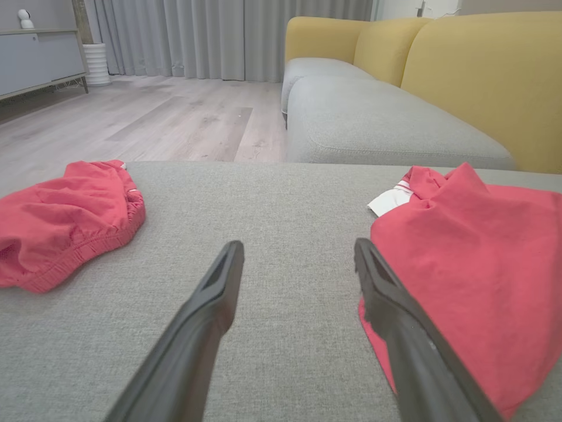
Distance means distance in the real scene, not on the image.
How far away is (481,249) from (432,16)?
2233 millimetres

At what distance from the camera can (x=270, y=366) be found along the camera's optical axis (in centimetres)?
18.7

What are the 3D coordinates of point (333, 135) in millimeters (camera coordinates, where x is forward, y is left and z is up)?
(718, -133, 189)

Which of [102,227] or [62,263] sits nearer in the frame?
[62,263]

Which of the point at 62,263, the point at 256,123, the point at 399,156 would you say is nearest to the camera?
the point at 62,263

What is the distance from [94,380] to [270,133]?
1754 millimetres

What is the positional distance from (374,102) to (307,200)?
0.762m

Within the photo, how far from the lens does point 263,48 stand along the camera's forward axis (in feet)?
11.337

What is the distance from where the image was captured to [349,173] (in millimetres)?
436

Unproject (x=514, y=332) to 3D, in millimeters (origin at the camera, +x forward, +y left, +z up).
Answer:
(173, -155, -80)

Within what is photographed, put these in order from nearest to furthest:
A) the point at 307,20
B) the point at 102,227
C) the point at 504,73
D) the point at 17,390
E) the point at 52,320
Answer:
the point at 17,390 → the point at 52,320 → the point at 102,227 → the point at 504,73 → the point at 307,20

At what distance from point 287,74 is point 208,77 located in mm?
2045

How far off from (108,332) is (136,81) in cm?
375.6

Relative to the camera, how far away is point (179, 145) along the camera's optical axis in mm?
1601

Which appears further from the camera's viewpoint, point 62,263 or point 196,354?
point 62,263

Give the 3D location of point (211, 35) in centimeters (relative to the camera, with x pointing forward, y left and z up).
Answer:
(338.9, 80.0, 201.6)

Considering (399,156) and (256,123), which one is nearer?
(399,156)

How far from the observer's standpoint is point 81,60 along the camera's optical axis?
2.556 m

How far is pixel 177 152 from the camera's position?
151.1 centimetres

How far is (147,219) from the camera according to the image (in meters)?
0.322

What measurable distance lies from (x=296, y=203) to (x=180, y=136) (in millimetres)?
1556

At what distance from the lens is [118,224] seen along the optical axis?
269 millimetres

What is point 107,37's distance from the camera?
3382mm
